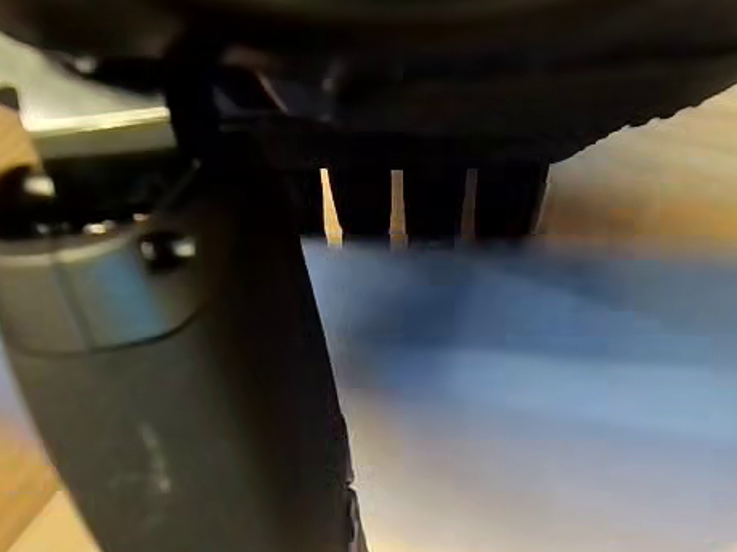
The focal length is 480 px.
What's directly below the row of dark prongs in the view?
A blurry blue and whitish area is right below the prongs.
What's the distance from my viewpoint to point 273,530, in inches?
I'd estimate 2.4 inches.
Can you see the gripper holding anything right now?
No, I can't make out anything held in the gripper, though dark parts block much of the view.
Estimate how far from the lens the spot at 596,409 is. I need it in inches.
It's 3.1 inches away.
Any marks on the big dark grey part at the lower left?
Yes, there's a faint pale scuff or smudge on its surface.
